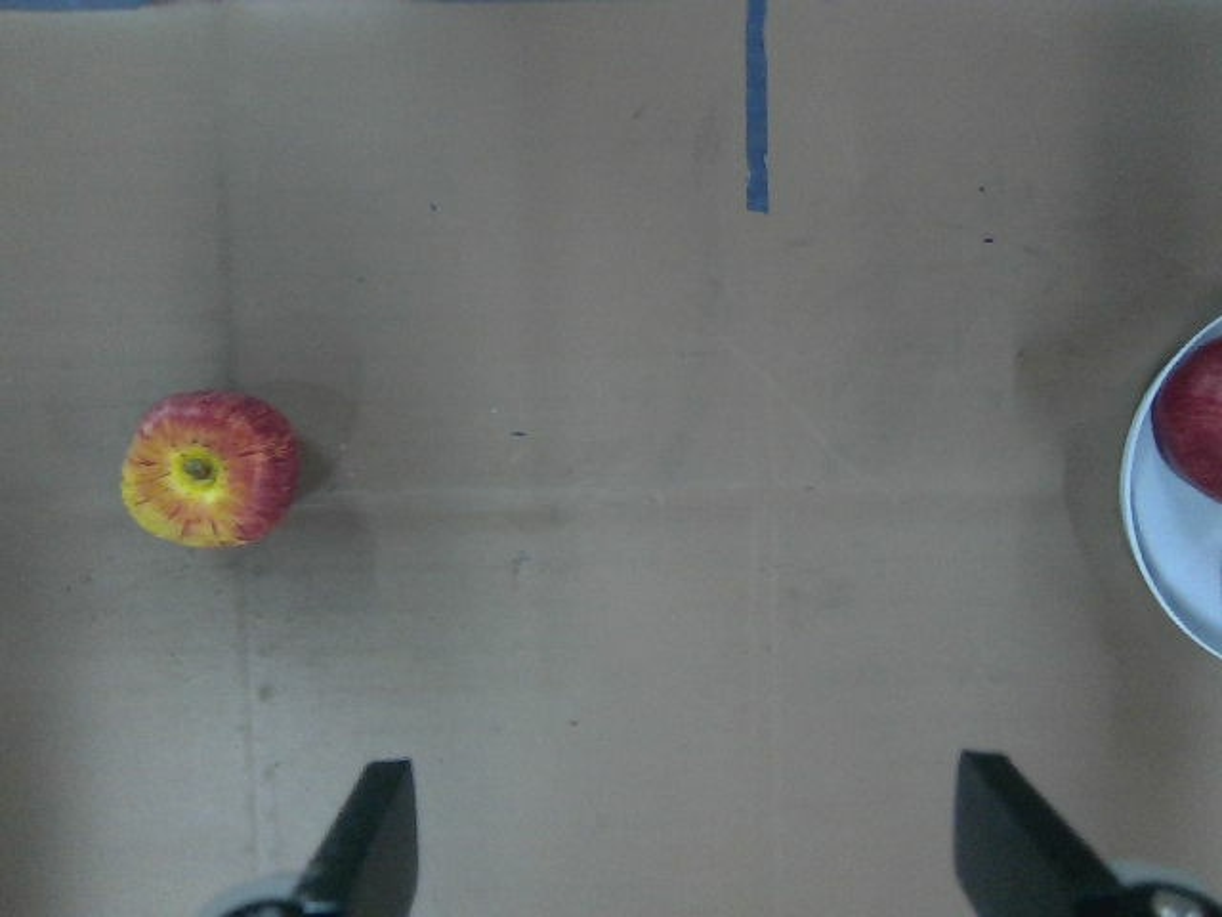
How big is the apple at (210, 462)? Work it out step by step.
Real size ≈ 6.4 cm
Opposite edges: (210, 390), (210, 547)
Apparent size = 547 - 390 = 157 px
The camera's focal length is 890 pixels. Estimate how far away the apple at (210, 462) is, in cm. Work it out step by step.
Depth = focal length × real size / apparent size = 890 × 6.4 / 157 = 36.3 cm
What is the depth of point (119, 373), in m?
0.416
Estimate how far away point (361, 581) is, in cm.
42.2
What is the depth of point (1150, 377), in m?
0.418
